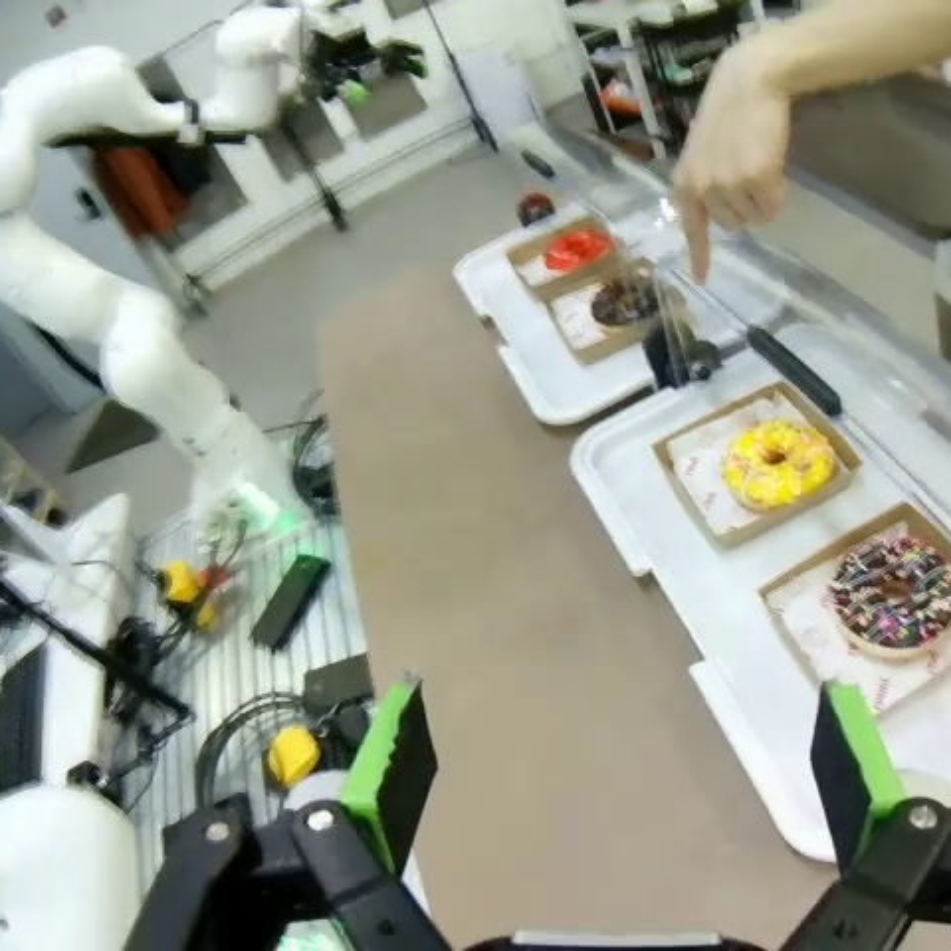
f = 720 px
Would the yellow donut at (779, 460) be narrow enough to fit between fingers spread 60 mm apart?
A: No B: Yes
A
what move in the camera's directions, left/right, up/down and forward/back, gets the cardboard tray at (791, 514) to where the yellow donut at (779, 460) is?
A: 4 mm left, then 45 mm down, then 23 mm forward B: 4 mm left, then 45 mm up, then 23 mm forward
B
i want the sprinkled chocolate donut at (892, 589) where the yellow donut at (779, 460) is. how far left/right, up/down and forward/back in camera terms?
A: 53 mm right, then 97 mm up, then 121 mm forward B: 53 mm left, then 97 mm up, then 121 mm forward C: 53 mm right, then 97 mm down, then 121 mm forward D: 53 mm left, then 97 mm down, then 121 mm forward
B
